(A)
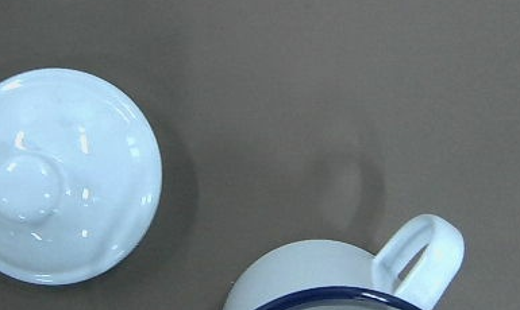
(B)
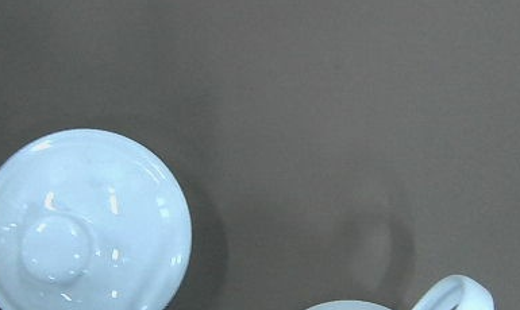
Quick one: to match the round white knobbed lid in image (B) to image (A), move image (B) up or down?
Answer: up
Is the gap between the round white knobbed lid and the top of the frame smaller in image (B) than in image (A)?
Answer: no
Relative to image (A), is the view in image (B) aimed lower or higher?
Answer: higher
